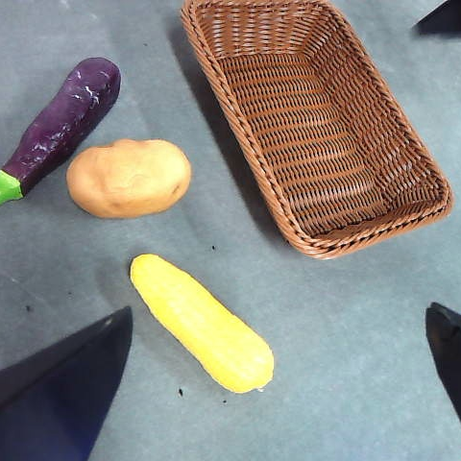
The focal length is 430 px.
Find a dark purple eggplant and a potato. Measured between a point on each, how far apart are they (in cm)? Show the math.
Dark purple eggplant: pixel (54, 128), depth ~ 35.0 cm
Potato: pixel (129, 177), depth ~ 33.0 cm
Gap across the image ~ 7.8 cm
Depth gap = 35.0 - 33.0 = 2.0 cm
Distance = sqrt(gap across the image**2 + depth gap**2) = sqrt(7.8**2 + 2.0**2) = 8.1 cm
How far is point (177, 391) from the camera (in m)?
0.326
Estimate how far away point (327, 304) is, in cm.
40.6
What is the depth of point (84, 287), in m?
0.336
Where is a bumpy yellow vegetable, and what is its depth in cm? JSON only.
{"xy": [202, 322], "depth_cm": 31.5}
